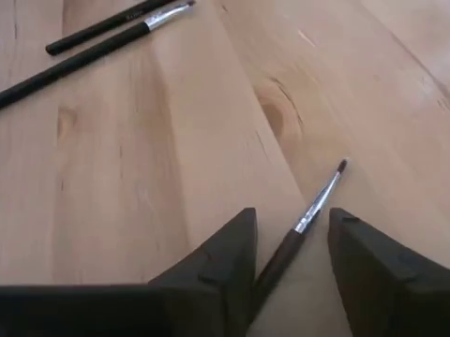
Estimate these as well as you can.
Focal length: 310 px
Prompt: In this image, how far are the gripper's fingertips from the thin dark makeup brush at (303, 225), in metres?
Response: The thin dark makeup brush at (303, 225) is located 0.006 metres from the end effector's fingertips.

